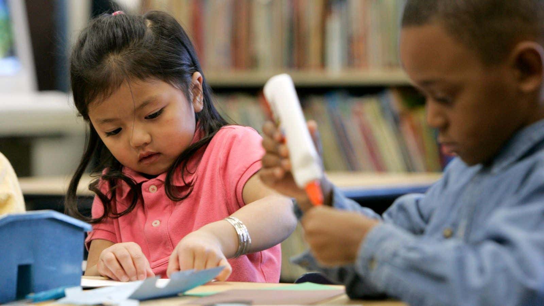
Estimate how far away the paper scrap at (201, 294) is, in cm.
166.7
